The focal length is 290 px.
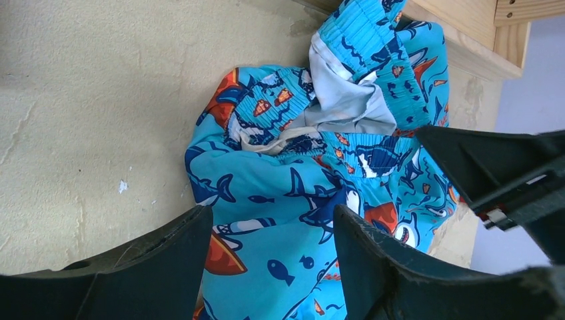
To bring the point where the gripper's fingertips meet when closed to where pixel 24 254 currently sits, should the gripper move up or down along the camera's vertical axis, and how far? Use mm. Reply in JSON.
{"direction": "down", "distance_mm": 27}

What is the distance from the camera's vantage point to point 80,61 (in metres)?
0.16

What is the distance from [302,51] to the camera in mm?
261

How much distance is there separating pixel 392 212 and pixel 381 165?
0.141 ft

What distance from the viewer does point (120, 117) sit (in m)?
0.18

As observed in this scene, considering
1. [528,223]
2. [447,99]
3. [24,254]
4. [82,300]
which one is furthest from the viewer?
[447,99]

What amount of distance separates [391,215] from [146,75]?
22.0 cm

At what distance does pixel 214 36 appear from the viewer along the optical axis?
0.21 meters

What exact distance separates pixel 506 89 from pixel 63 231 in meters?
0.81

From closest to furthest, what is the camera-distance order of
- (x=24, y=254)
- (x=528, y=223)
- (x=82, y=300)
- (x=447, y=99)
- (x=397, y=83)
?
1. (x=82, y=300)
2. (x=24, y=254)
3. (x=528, y=223)
4. (x=397, y=83)
5. (x=447, y=99)

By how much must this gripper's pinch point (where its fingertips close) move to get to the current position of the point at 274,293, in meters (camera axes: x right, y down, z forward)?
(0.001, 0.049, 0.014)

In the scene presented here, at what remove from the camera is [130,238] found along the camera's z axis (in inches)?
7.59

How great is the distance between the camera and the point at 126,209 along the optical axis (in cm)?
18.8

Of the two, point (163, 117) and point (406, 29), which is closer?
point (163, 117)

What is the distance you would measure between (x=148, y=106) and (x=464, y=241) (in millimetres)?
640

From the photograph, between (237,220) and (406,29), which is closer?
(237,220)

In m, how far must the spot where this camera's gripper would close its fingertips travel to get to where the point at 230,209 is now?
0.05

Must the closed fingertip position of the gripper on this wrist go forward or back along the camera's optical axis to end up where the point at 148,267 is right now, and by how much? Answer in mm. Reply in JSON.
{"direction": "back", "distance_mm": 70}

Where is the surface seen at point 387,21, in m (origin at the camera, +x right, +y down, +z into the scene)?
(0.071, -0.099, 0.200)

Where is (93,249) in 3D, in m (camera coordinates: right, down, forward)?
(-0.123, 0.055, 0.180)

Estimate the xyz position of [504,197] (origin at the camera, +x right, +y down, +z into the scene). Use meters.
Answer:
(0.155, 0.025, 0.202)

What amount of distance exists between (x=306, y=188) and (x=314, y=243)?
1.30 inches

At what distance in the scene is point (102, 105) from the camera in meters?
0.17

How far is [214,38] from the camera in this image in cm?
20.9

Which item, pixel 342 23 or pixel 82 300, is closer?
pixel 82 300

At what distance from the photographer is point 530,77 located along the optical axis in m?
0.61

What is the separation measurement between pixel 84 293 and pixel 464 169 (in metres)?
0.24
